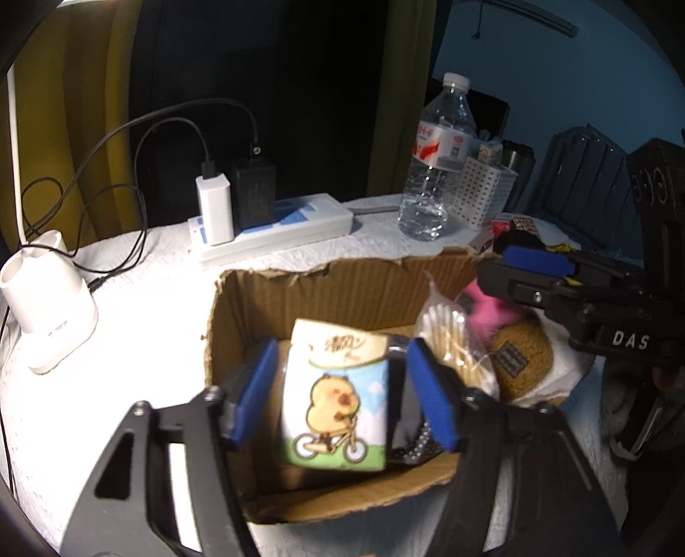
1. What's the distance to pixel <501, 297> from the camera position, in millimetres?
124
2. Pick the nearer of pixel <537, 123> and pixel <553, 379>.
pixel <553, 379>
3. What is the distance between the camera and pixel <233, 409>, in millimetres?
71
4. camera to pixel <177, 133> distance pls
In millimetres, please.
471
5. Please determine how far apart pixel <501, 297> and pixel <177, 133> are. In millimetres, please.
691
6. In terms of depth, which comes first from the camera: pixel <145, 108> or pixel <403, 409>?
pixel <403, 409>
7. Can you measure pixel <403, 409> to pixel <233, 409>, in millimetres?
79
